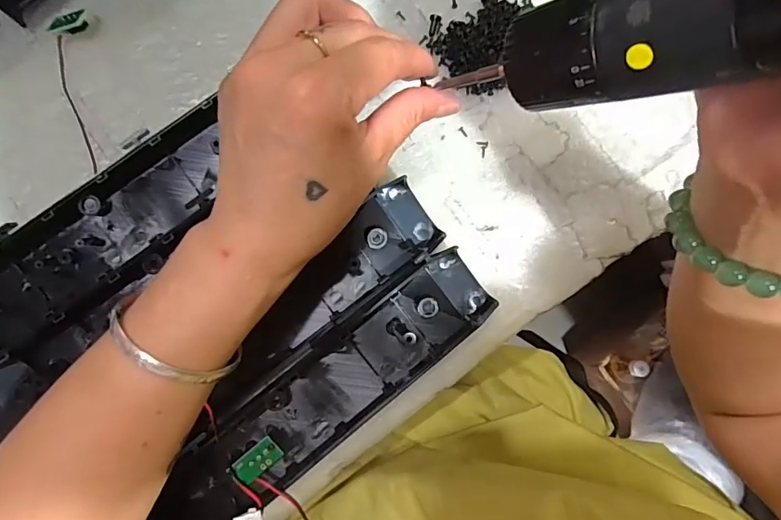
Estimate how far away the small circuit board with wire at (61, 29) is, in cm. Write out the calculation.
Edges: (84, 9), (94, 174)
Physical size ≈ 10.2 cm
Size in the image = sqrt((94 - 84)^2 + (174 - 9)^2) = 165 px
Focal length ≈ 460 px
Distance = focal length * physical size / size in the image = 460 * 10.2 / 165 = 28.4 cm
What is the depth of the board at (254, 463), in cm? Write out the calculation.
Edges: (236, 478), (277, 444)
Physical size ≈ 3.0 cm
Size in the image = sqrt((277 - 236)^2 + (478 - 444)^2) = 53 px
Distance = focal length * physical size / size in the image = 460 * 3.0 / 53 = 26.0 cm
